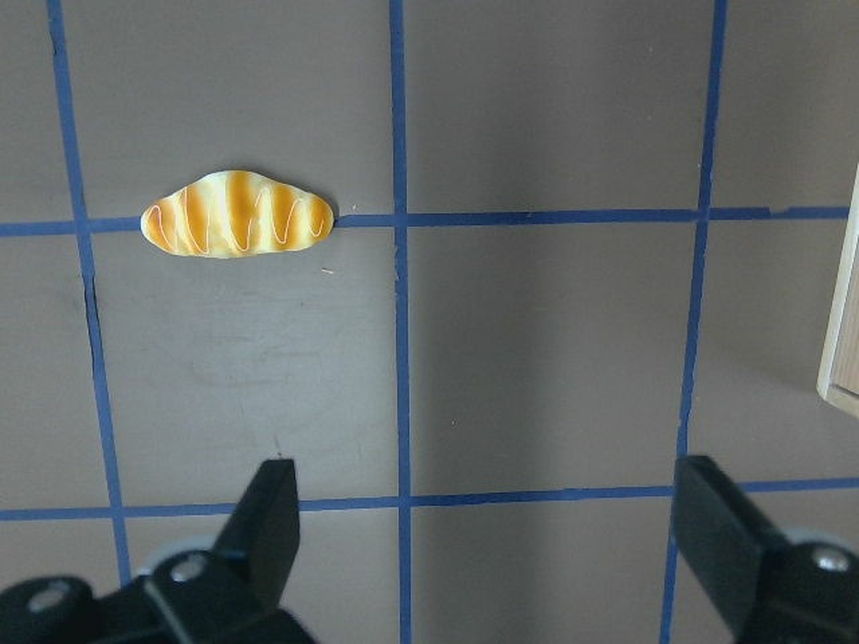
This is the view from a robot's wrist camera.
### you're the gripper. is the toy bread roll at (x=234, y=213) less than 60 centimeters from your fingertips? Format: JSON
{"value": true}

